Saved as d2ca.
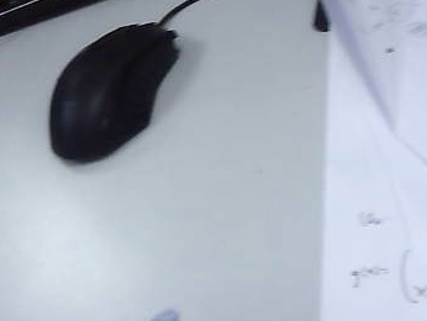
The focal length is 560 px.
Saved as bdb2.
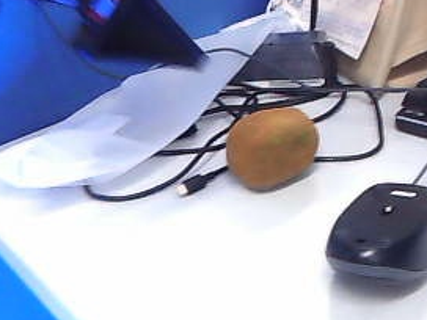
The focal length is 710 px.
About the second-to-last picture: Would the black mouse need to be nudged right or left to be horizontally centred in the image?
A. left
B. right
B
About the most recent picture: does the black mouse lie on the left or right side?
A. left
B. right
B
